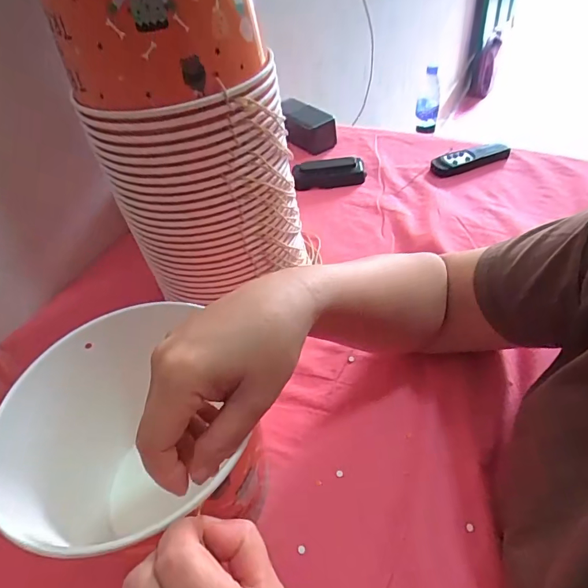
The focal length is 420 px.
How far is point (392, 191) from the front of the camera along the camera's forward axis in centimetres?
61.5

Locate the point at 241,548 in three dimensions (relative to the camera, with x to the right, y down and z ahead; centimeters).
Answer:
(-2.6, 12.5, 20.7)

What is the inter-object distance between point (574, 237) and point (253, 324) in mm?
220

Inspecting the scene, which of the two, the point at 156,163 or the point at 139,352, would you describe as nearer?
the point at 156,163

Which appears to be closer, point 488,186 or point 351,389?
point 351,389

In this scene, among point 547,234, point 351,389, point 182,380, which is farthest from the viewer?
point 351,389

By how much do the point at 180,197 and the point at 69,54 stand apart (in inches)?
4.55

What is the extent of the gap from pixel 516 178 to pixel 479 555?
50.2 cm

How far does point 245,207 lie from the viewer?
1.157 ft

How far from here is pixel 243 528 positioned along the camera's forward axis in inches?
8.40

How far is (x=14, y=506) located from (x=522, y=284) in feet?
1.15

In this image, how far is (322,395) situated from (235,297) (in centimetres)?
20.3

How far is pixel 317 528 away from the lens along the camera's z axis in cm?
31.9

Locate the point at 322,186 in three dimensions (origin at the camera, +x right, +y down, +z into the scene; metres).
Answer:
(0.042, -0.161, 0.637)

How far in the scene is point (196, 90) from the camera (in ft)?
0.92

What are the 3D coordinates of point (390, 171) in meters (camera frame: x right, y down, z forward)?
(0.149, -0.188, 0.650)

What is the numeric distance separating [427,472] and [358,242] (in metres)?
0.29

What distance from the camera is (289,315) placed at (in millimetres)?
226

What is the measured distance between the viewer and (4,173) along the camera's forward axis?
563mm

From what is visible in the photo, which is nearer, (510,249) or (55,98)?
(510,249)

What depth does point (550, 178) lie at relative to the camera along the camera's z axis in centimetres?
59.1

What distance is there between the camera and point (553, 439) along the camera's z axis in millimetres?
268

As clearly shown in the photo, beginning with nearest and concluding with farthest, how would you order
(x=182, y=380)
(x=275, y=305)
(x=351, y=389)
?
(x=182, y=380) < (x=275, y=305) < (x=351, y=389)
